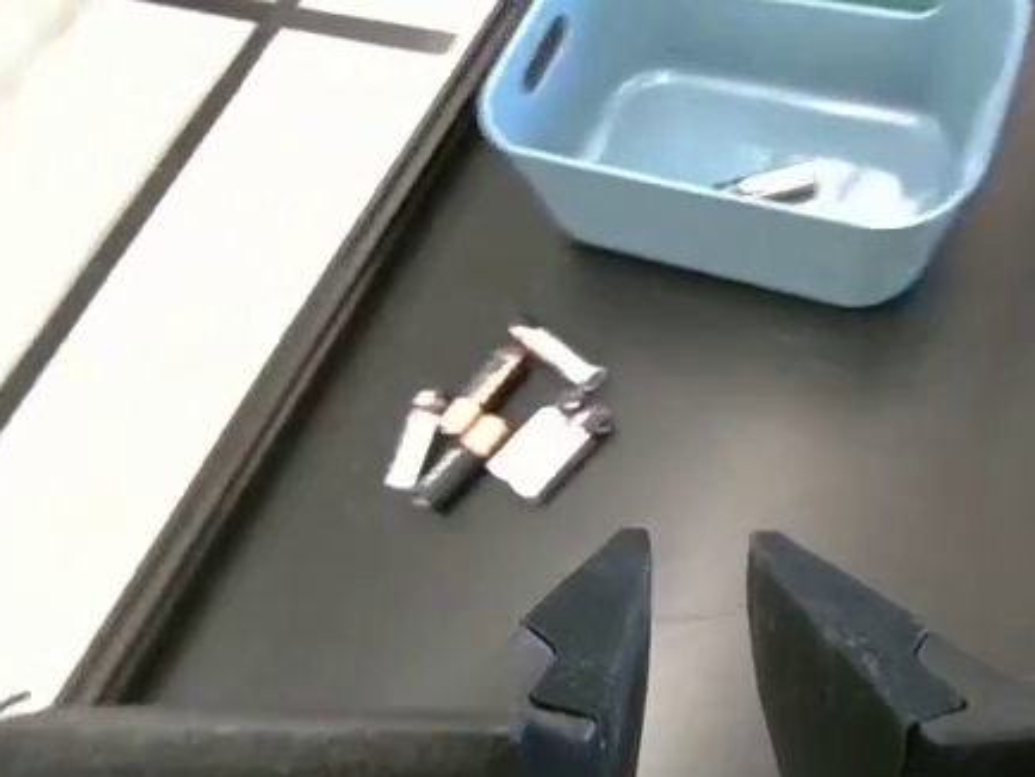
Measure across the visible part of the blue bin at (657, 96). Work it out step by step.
Physical size: about 18.9 cm
Edge pixels: (506, 153), (990, 153)
Size in pixels = 990 - 506 = 484 px
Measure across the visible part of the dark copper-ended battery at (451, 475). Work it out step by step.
Physical size: about 5.1 cm
Edge pixels: (423, 505), (503, 420)
Size in pixels = sqrt((503 - 423)^2 + (505 - 420)^2) = 117 px
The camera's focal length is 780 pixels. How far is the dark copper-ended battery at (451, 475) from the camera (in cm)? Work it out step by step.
Distance = focal length * physical size / size in pixels = 780 * 5.1 / 117 = 34.0 cm
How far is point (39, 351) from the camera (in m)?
1.543
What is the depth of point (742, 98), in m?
0.407
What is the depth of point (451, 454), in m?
0.343
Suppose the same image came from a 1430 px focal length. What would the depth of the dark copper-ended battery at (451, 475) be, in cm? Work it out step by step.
Distance = focal length * physical size / size in pixels = 1430 * 5.1 / 117 = 62.3 cm
